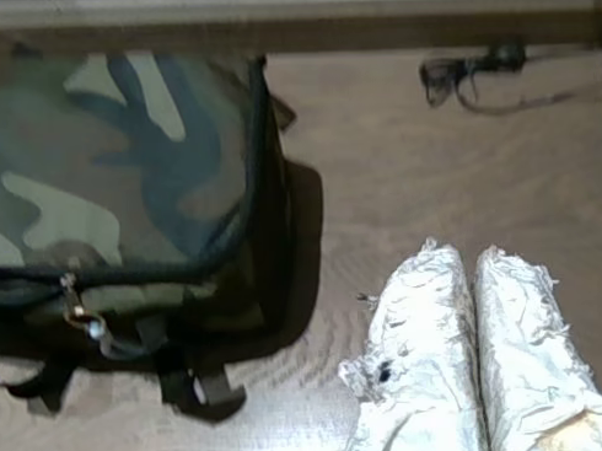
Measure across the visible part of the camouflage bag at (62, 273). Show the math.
Real size ~ 30.7 cm
Edge pixels: (56, 407), (73, 56)
Size in the image = sqrt((73 - 56)**2 + (407 - 56)**2) = 351 px
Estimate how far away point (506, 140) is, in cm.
79.0
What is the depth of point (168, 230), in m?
0.589
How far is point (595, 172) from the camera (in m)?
0.773
